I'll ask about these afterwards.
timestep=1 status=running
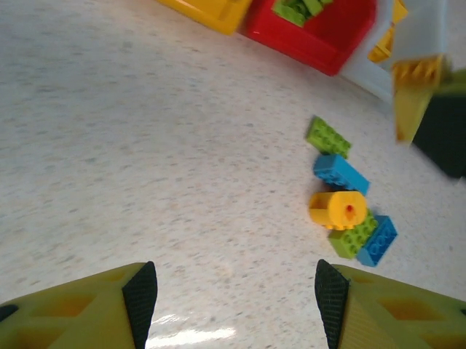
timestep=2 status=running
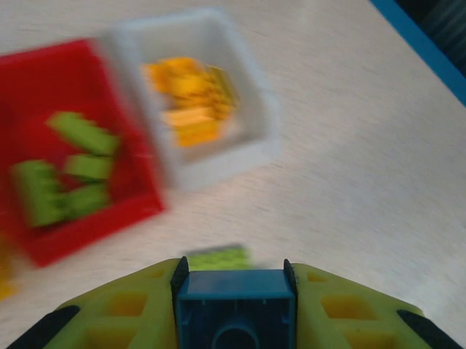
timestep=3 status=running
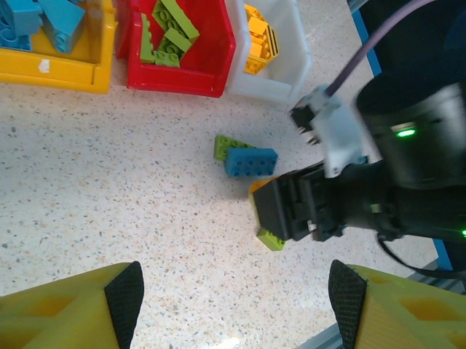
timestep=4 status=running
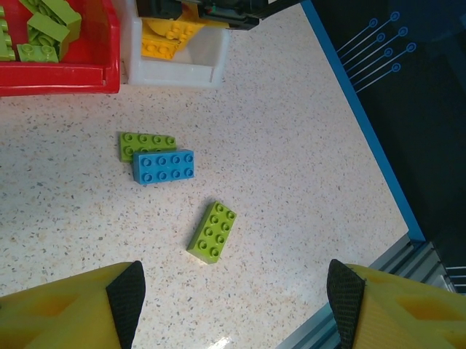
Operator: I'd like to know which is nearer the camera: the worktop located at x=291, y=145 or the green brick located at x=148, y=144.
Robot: The green brick.
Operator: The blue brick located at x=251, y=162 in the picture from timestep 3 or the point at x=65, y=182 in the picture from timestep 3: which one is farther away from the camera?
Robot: The blue brick located at x=251, y=162 in the picture from timestep 3.
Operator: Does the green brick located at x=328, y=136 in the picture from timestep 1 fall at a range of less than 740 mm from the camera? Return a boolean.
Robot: True
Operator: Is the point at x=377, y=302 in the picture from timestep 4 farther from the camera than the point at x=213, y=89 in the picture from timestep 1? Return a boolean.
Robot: False
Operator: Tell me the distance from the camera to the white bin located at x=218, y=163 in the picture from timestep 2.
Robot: ~285 mm.
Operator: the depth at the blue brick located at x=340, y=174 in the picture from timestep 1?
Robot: ~315 mm.
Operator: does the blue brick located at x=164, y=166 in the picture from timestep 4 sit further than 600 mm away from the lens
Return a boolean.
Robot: False
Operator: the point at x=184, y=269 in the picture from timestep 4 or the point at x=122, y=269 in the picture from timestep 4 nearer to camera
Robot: The point at x=122, y=269 in the picture from timestep 4.
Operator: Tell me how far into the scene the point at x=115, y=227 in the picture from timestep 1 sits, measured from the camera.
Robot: ~226 mm.
